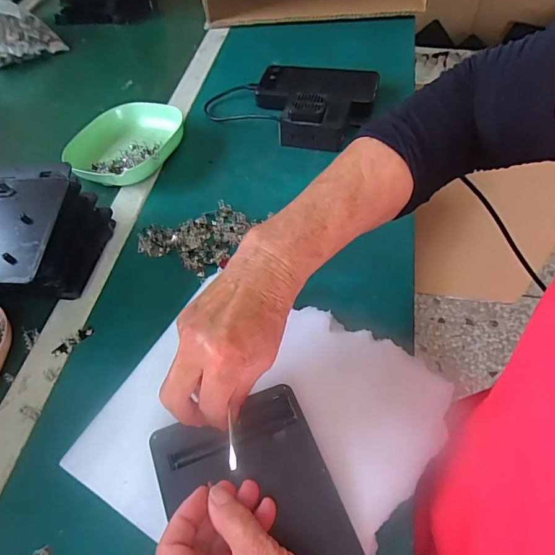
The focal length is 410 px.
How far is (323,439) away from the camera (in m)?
0.304

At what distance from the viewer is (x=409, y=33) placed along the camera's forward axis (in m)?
0.735

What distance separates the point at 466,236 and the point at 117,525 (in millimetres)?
1174

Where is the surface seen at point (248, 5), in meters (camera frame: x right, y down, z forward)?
(-0.052, -0.467, 0.747)

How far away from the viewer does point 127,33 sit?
0.764 m

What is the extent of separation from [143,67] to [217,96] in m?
0.206

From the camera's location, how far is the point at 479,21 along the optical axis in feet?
3.830

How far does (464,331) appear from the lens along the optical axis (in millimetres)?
1190

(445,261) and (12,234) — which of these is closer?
(12,234)

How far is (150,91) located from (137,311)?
0.437 m

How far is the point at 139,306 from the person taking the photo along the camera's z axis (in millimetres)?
391

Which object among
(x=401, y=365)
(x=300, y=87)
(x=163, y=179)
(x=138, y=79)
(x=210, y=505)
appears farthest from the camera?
(x=138, y=79)

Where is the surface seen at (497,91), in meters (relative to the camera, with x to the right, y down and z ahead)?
(0.146, -0.123, 0.297)

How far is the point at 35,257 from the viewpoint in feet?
1.134

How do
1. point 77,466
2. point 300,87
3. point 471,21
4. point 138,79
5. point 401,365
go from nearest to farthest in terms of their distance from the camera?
point 77,466, point 401,365, point 300,87, point 138,79, point 471,21

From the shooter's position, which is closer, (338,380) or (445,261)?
(338,380)

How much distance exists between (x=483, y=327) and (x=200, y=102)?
0.987 m

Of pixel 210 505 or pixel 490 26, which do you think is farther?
pixel 490 26

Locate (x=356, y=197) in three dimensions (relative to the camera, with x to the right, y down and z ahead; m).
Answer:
(0.055, -0.055, 0.302)

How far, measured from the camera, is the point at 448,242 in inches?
48.42

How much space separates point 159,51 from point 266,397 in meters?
0.710

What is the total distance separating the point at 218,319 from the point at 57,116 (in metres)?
0.522

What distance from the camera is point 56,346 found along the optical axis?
0.366m
